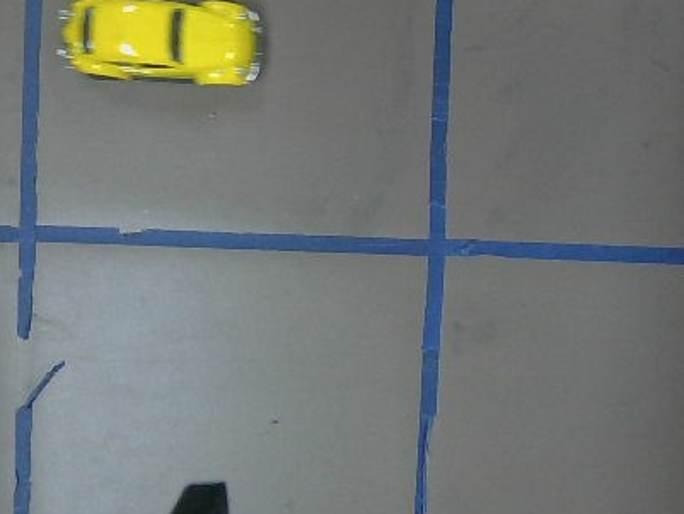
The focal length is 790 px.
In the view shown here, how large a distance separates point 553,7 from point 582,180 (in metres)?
0.10

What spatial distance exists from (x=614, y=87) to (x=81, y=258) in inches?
13.27

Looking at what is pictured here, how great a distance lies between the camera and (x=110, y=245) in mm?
492

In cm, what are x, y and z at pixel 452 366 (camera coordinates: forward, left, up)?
(48.5, -6.8, -6.6)

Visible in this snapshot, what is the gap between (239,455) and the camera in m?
0.50

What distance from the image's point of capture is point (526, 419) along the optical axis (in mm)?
485

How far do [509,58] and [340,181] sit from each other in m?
0.12

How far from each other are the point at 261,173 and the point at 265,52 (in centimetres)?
7.2

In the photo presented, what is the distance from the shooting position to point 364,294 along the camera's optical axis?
484 mm

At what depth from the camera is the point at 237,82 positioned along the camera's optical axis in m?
0.47

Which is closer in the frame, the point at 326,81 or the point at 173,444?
the point at 326,81

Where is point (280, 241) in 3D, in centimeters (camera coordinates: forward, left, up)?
(48.4, 3.7, 0.9)

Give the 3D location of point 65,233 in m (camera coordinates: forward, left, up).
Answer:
(0.494, 0.166, 0.015)

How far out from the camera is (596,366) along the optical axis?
478 mm

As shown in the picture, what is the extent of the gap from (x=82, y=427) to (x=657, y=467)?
1.157 feet

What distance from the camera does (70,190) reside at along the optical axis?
491 millimetres

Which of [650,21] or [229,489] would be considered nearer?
[650,21]

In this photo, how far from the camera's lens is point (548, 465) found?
487mm

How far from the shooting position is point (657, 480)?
483 mm

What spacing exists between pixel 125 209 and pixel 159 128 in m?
0.05
